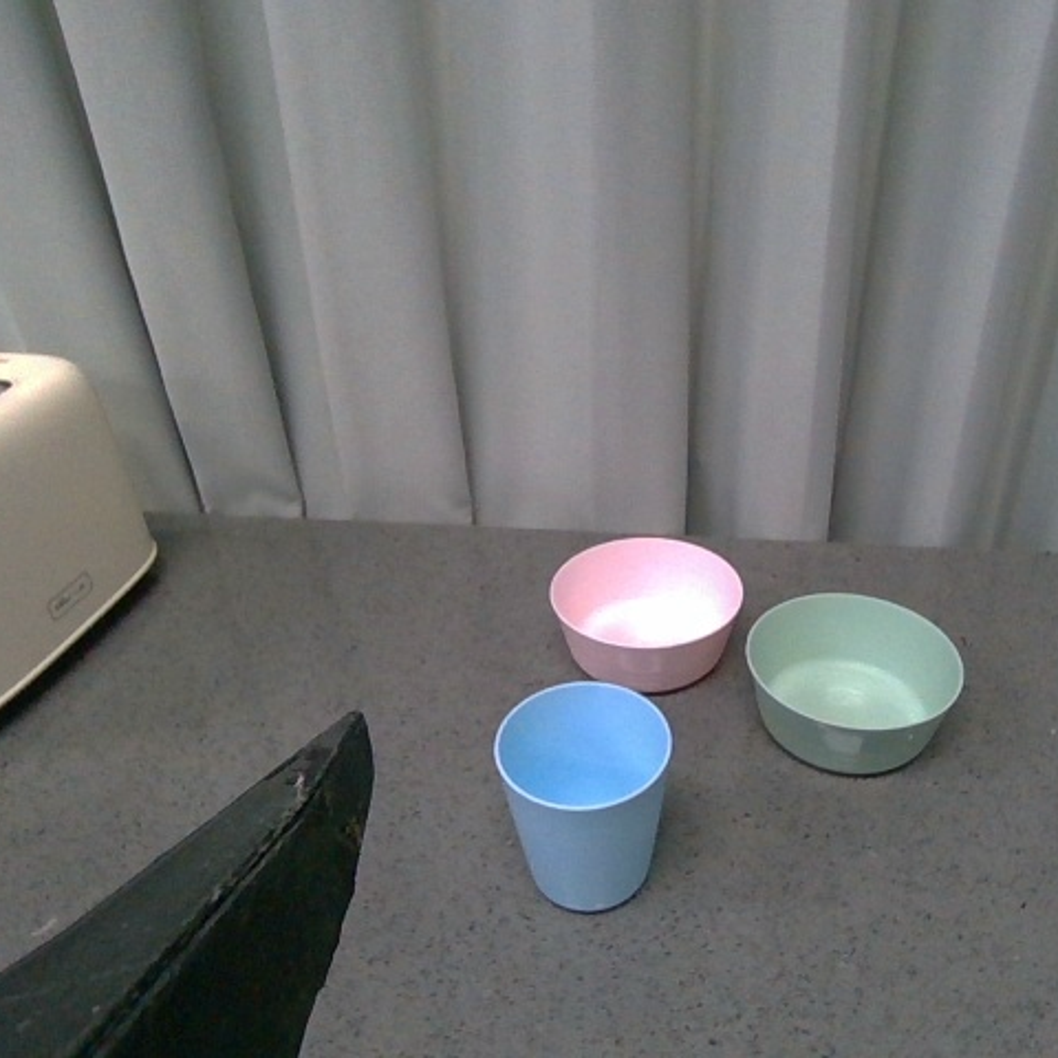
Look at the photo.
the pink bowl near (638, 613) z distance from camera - 597 millimeters.
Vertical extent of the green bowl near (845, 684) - 44 millimeters.
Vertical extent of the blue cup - 83 millimeters.
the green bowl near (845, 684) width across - 114 millimeters.
